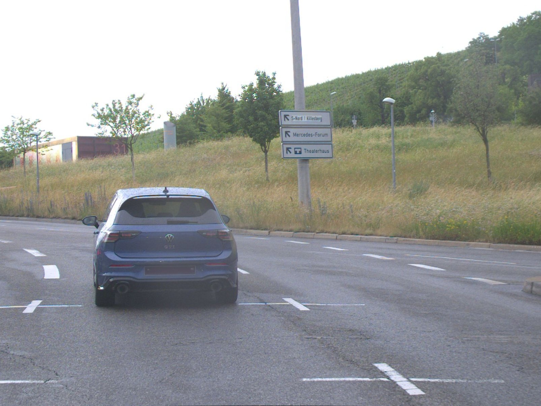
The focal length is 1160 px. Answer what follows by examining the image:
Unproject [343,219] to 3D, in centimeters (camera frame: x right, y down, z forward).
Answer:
(217, 50, 3444)

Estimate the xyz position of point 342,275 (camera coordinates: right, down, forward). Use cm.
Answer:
(117, 118, 1883)

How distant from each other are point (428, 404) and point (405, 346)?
2871 mm

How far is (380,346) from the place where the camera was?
10928mm

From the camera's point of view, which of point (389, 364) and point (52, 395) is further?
point (389, 364)

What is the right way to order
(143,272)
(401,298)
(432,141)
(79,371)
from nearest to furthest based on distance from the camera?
1. (79,371)
2. (143,272)
3. (401,298)
4. (432,141)

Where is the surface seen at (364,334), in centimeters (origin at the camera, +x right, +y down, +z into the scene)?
(95, 131, 1168)

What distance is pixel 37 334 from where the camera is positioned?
39.2 feet

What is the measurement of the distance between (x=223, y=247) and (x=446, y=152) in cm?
4760

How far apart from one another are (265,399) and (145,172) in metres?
57.8

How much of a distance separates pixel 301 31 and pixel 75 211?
47.7 ft

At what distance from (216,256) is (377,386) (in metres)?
4.75

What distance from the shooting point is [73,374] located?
9511mm

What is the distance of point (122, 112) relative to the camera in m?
64.6

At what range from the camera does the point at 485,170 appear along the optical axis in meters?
49.4

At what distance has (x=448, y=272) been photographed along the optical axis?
1987 centimetres

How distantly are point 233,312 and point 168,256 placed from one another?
109 centimetres

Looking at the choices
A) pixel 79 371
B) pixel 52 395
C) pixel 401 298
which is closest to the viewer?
pixel 52 395

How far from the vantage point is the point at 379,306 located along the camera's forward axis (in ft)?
46.7

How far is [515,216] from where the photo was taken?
89.7 ft

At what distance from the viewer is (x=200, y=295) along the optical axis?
13.2 m

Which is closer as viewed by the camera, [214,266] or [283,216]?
[214,266]

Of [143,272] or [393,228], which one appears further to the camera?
[393,228]
